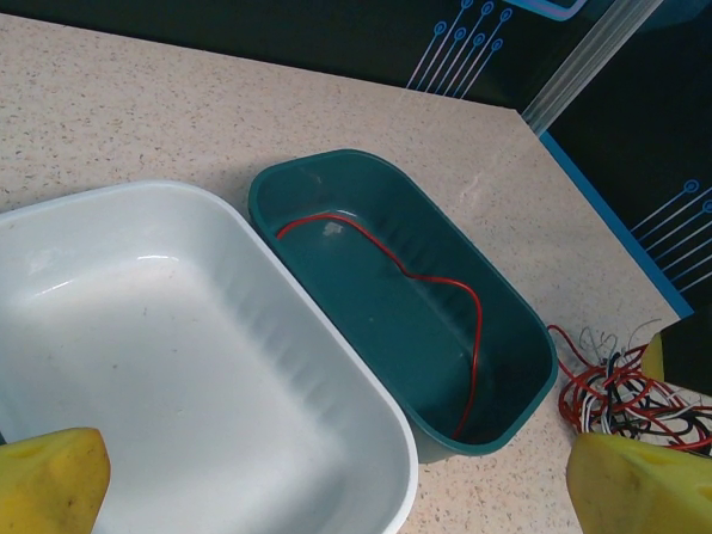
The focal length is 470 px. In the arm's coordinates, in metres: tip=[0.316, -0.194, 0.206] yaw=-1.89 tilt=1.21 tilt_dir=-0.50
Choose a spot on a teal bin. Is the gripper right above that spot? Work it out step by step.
Teal bin: pixel (306, 169)
Going straight down, the gripper lands: below the image
Offset right in the image ≈ 0.031 m
Offset up in the image ≈ 0.273 m
Image right, in the arm's axes = (cos(yaw), sin(yaw)) = (cos(-1.89), sin(-1.89)) = (-0.314, -0.949)
Image up, in the arm's axes = (-sin(yaw), cos(yaw)) = (0.949, -0.314)
Move = offset right × image right + offset up × image up = 0.031 × (-0.314, -0.949) + 0.273 × (0.949, -0.314) = (0.249, -0.115) m
New position = tip + move = (0.316, -0.194) + (0.249, -0.115) = (0.565, -0.309) m
Distance to move = √(0.249² + (-0.115)²) = 0.274 m
Lined up (within 0.02 m)? 0.274 ≥ 0.02, so no
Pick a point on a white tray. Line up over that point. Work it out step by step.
White tray: pixel (19, 240)
Going straight down, the gripper lands: below the image
Offset right in the image ≈ -0.123 m
Offset up in the image ≈ 0.143 m
Image right, in the arm's axes = (cos(yaw), sin(yaw)) = (cos(-1.89), sin(-1.89)) = (-0.314, -0.949)
Image up, in the arm's axes = (-sin(yaw), cos(yaw)) = (0.949, -0.314)
Move = offset right × image right + offset up × image up = -0.123 × (-0.314, -0.949) + 0.143 × (0.949, -0.314) = (0.174, 0.072) m
New position = tip + move = (0.316, -0.194) + (0.174, 0.072) = (0.490, -0.122) m
Distance to move = √(0.174² + 0.072²) = 0.188 m
Lined up to begin with (within 0.02 m)? 0.188 ≥ 0.02, so no
